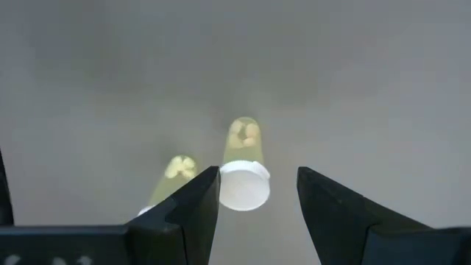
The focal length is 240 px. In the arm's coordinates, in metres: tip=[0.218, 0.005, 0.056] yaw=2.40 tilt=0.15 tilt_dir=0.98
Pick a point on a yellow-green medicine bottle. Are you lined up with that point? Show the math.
Yellow-green medicine bottle: pixel (244, 194)
Where the gripper would land: (259, 176)
Offset right in the image ≈ -0.007 m
Offset up in the image ≈ -0.005 m
Image right, in the arm's axes = (cos(yaw), sin(yaw)) = (cos(2.40), sin(2.40)) = (-0.737, 0.675)
Image up, in the arm's axes = (-sin(yaw), cos(yaw)) = (-0.675, -0.737)
Move = offset right × image right + offset up × image up = -0.007 × (-0.737, 0.675) + (-0.005) × (-0.675, -0.737) = (0.009, -0.001) m
New position = tip + move = (0.218, 0.005) + (0.009, -0.001) = (0.227, 0.004) m
Distance to move = √(0.009² + (-0.001)²) = 0.009 m
Lined up (within 0.02 m)? 0.009 < 0.02, so yes
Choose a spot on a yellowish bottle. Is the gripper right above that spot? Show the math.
Yellowish bottle: pixel (180, 173)
Where the gripper would land: (259, 176)
Offset right in the image ≈ -0.049 m
Offset up in the image ≈ -0.033 m
Image right, in the arm's axes = (cos(yaw), sin(yaw)) = (cos(2.40), sin(2.40)) = (-0.737, 0.675)
Image up, in the arm's axes = (-sin(yaw), cos(yaw)) = (-0.675, -0.737)
Move = offset right × image right + offset up × image up = -0.049 × (-0.737, 0.675) + (-0.033) × (-0.675, -0.737) = (0.058, -0.009) m
New position = tip + move = (0.218, 0.005) + (0.058, -0.009) = (0.276, -0.004) m
Distance to move = √(0.058² + (-0.009)²) = 0.059 m
Lined up (within 0.02 m)? 0.059 ≥ 0.02, so no
